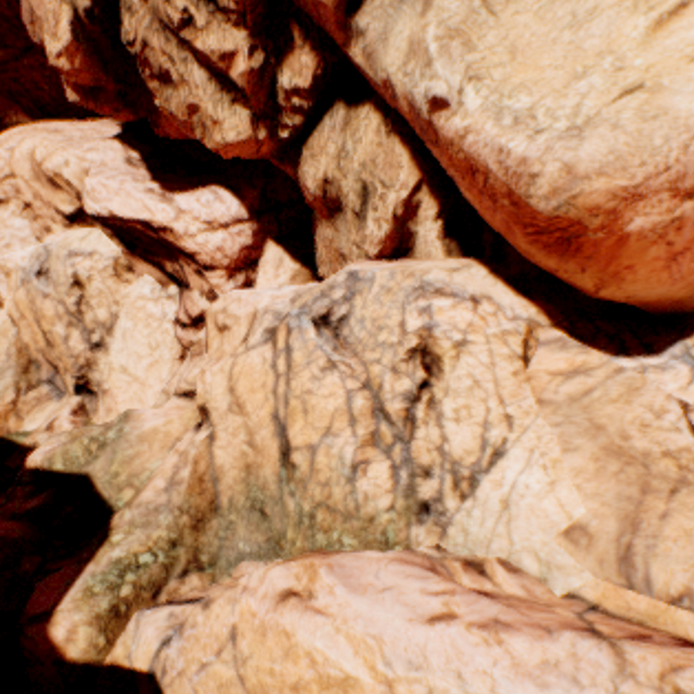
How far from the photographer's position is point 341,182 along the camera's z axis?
55.9 ft

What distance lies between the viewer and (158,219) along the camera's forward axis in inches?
836

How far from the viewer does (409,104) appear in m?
12.5

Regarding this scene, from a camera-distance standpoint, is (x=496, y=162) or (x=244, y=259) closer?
(x=496, y=162)

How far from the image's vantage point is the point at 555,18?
11789mm

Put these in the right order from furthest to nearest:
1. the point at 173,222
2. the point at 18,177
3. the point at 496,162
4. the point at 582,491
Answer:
the point at 18,177 → the point at 173,222 → the point at 582,491 → the point at 496,162

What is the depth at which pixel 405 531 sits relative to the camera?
1349cm

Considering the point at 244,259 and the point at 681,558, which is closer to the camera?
the point at 681,558

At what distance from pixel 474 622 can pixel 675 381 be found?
6214 mm

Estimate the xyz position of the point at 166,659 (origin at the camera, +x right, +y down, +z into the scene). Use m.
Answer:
(-3.18, 5.50, 11.72)

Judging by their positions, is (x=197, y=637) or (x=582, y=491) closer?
(x=197, y=637)

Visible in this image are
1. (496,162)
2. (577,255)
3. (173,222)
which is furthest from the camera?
(173,222)

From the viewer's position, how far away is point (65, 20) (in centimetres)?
1703

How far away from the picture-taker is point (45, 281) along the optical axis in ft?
82.4

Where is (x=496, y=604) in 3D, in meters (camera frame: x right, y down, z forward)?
(2.25, 4.07, 11.29)

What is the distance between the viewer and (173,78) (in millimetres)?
17234

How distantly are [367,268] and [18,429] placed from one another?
17357 millimetres

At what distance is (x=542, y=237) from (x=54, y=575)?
1184cm

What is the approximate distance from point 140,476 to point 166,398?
146 inches

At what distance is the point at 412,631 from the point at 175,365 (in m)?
15.7

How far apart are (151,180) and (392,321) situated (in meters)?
11.5

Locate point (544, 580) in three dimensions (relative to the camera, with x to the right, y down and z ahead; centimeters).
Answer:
(334, 411, 1271)

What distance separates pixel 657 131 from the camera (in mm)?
10951
